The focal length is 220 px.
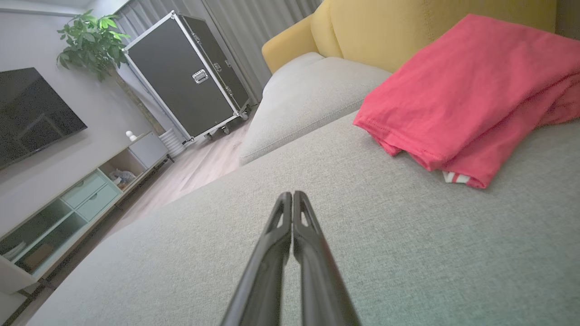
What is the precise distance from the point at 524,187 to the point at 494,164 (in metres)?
0.026

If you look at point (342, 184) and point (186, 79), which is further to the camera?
point (186, 79)

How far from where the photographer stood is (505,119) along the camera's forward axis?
7.37 inches

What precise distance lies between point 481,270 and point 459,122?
127mm

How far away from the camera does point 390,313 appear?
0.144 metres

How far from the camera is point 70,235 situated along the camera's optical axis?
5.591 feet

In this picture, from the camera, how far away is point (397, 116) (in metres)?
0.248

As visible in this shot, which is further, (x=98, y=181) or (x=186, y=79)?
(x=186, y=79)

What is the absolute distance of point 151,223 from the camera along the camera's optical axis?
0.469m

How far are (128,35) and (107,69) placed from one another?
2.587ft

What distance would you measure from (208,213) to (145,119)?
3.633 metres

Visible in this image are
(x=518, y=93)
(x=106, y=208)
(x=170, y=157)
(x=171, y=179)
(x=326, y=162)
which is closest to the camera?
(x=518, y=93)

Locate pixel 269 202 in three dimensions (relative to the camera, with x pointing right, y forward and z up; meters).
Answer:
(-0.027, 0.296, -0.028)

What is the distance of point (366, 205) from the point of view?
0.218m

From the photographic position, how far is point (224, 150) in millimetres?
2222

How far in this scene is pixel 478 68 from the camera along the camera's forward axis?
21.2cm

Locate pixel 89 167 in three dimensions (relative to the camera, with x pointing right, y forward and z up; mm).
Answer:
(-2097, 2269, 145)

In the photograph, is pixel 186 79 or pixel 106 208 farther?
pixel 186 79

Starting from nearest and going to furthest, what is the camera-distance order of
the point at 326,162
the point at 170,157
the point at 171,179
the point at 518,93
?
the point at 518,93 → the point at 326,162 → the point at 171,179 → the point at 170,157

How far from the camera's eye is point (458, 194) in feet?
0.602

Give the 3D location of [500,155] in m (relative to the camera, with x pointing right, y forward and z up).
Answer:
(0.172, 0.177, 0.021)

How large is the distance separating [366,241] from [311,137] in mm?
274

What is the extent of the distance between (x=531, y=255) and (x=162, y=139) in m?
3.579
